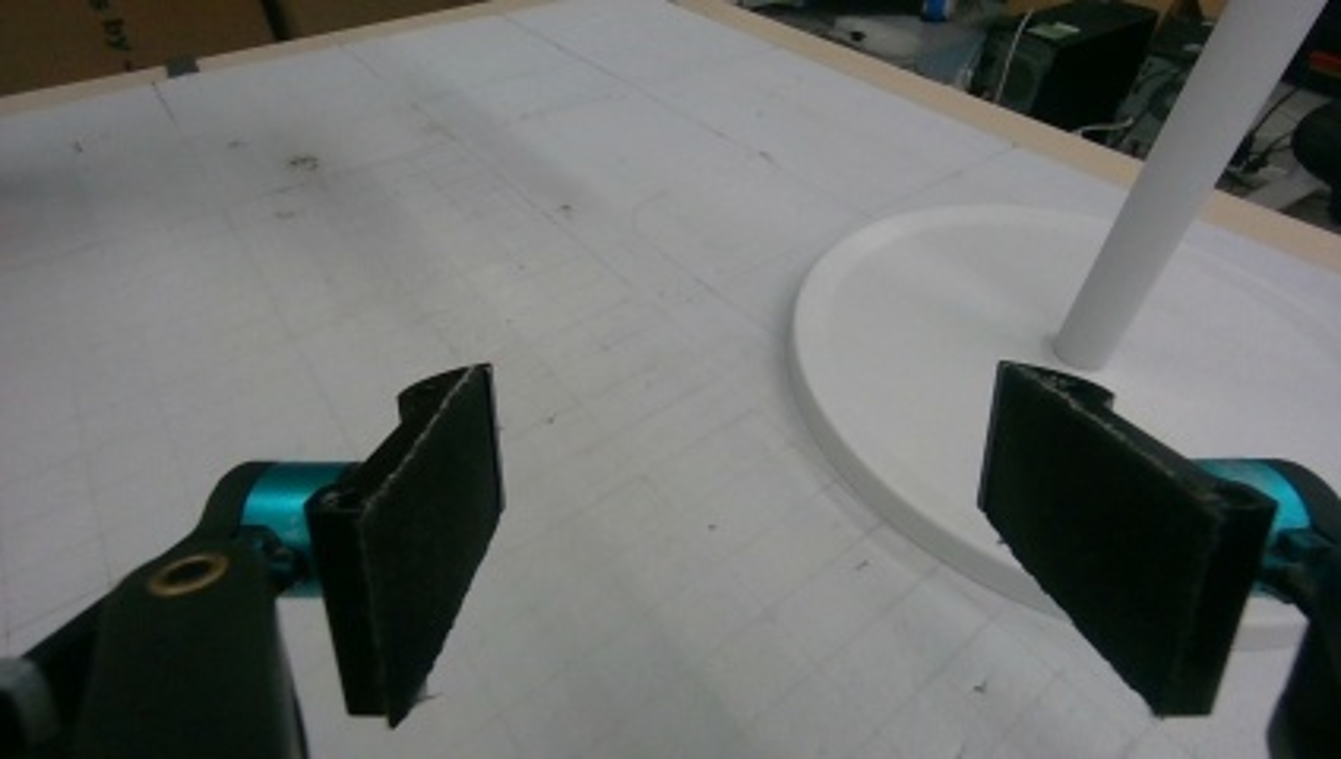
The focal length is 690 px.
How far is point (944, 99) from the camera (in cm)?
43.8
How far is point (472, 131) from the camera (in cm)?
40.7
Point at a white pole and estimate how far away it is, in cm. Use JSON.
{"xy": [1130, 260], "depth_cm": 21.2}
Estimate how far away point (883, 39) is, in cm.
230.2
